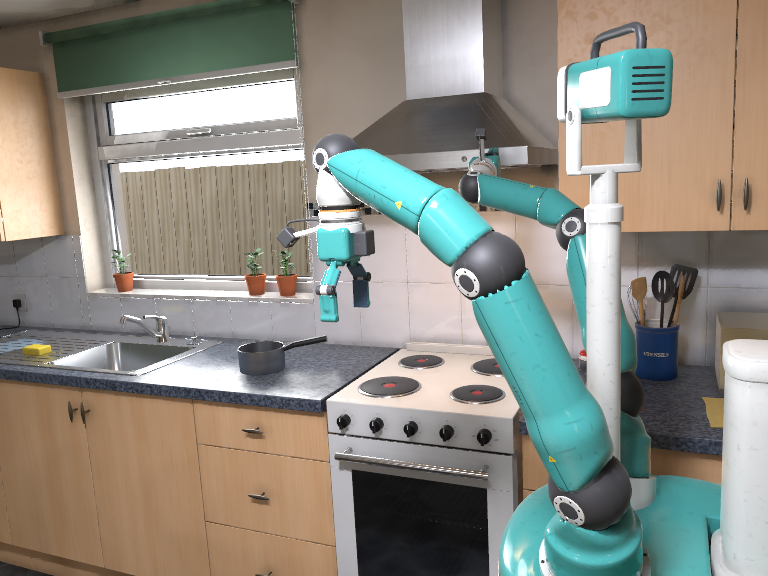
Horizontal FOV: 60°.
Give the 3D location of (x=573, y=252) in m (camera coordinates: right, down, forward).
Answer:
(0.375, -0.070, 1.316)

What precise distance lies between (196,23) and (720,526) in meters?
2.43

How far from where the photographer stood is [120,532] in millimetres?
2424

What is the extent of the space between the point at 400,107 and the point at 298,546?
4.637ft

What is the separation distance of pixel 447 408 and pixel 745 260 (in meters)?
1.00

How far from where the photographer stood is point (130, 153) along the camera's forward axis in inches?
117.43

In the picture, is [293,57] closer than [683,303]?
No

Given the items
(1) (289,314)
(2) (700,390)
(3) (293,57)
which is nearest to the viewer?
(2) (700,390)

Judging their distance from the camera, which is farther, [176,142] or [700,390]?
[176,142]

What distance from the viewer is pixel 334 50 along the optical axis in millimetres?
2390

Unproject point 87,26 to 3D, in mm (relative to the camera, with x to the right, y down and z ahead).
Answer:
(-1228, -1083, 2751)

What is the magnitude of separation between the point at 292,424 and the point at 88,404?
33.42 inches

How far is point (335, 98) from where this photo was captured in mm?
2420

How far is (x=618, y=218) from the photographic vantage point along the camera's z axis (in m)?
1.00

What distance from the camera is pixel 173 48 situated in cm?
264.2

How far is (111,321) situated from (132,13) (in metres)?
1.34

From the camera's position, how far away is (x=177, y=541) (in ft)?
7.60

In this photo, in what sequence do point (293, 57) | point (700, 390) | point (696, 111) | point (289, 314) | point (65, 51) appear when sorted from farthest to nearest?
1. point (65, 51)
2. point (289, 314)
3. point (293, 57)
4. point (700, 390)
5. point (696, 111)

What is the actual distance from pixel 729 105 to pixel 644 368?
2.516 ft

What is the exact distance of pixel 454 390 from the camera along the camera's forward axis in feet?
6.36

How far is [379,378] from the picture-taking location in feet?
6.86

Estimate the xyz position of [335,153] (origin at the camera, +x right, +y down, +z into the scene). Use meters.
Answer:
(-0.068, -0.189, 0.936)

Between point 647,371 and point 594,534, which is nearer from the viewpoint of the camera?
point 594,534
